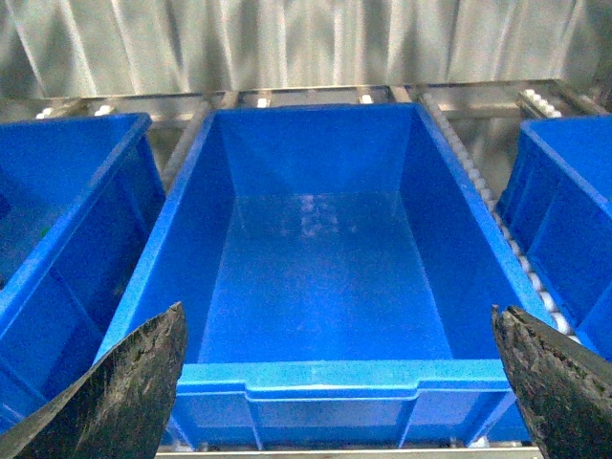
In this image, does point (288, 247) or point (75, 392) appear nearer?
point (75, 392)

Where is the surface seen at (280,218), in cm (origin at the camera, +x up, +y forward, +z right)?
(2.9, 70.1, -4.7)

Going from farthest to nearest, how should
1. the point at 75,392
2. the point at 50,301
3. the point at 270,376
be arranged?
the point at 50,301
the point at 270,376
the point at 75,392

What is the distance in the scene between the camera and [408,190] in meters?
0.68

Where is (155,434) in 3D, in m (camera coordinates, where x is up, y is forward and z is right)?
(-0.046, 0.087, -0.035)

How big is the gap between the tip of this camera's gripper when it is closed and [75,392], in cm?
6.0

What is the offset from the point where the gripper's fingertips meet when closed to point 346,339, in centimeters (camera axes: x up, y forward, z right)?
(-11.5, 39.5, 4.5)

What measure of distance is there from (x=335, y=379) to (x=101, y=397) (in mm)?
221

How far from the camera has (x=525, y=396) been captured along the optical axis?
89 millimetres

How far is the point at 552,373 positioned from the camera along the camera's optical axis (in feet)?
0.26

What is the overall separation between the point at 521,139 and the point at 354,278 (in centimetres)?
33.9

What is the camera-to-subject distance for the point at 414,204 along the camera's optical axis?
0.64m

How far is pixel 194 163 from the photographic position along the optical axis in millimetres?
533

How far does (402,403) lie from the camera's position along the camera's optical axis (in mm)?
303

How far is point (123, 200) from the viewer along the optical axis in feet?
1.78

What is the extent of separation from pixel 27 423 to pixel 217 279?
529 mm

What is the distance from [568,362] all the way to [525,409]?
0.069 feet

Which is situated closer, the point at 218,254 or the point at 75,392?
the point at 75,392

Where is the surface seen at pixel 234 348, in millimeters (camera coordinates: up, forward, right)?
(-147, 490, -92)

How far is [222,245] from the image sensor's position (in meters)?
0.64

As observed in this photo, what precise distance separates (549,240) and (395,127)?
1.020 ft

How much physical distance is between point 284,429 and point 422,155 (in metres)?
0.45

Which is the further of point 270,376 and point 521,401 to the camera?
point 270,376

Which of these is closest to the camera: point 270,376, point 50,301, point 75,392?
point 75,392

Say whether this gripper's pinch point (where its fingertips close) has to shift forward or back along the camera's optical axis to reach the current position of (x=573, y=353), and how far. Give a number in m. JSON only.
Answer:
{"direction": "back", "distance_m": 0.024}

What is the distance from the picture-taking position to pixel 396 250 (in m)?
0.62

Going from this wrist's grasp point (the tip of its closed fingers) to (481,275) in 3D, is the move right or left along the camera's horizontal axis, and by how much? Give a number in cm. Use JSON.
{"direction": "right", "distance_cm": 17.0}
